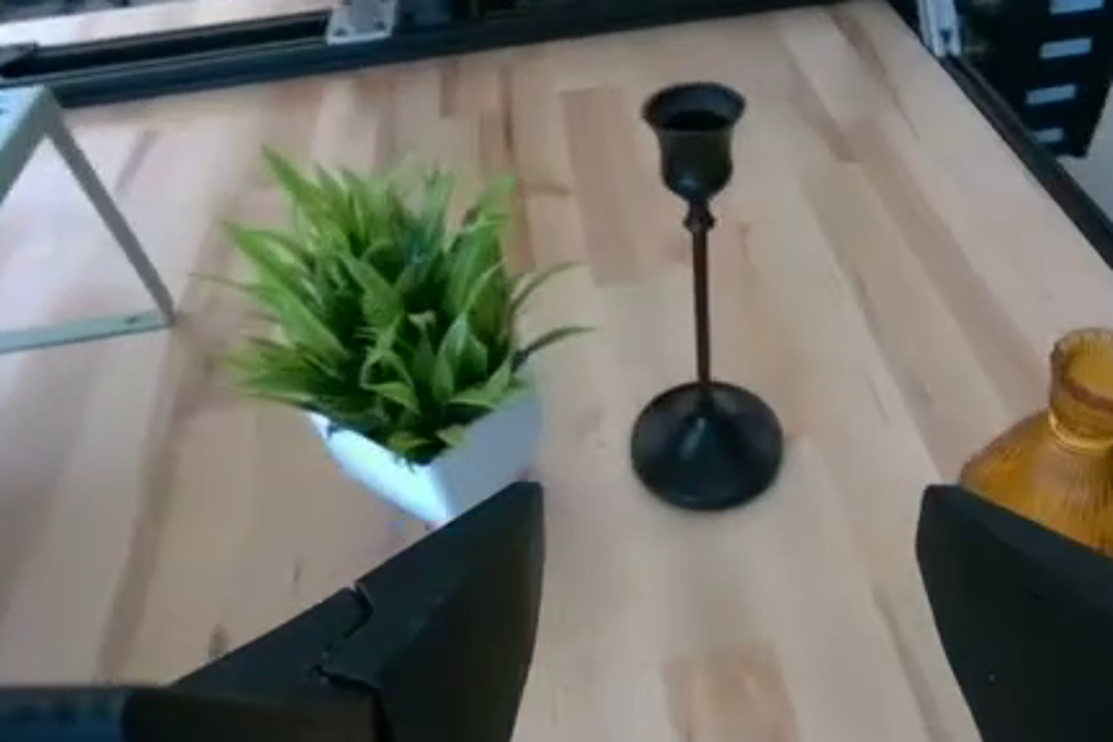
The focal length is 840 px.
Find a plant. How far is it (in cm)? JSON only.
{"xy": [385, 289], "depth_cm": 26.8}
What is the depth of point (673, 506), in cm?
36.3
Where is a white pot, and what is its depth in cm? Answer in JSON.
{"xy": [436, 490], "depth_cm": 31.3}
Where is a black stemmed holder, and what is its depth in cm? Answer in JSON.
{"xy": [707, 441], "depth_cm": 36.1}
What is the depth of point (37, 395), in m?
0.43
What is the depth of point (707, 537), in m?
0.35
